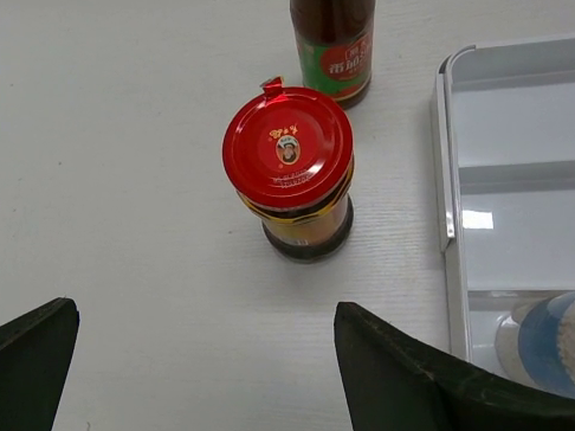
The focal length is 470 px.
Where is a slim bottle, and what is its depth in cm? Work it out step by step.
Position in the image: (333, 30)
Edge pixels: (296, 39), (373, 39)
Size in pixels = 373 − 296 = 77 px
True size ≈ 5.1 cm
Depth = focal length × true size / size in pixels = 470 × 5.1 / 77 = 31.1 cm
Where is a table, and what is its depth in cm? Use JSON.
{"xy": [85, 148], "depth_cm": 43.2}
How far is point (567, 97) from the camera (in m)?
0.321
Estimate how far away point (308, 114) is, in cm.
23.2
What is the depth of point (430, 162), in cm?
34.5
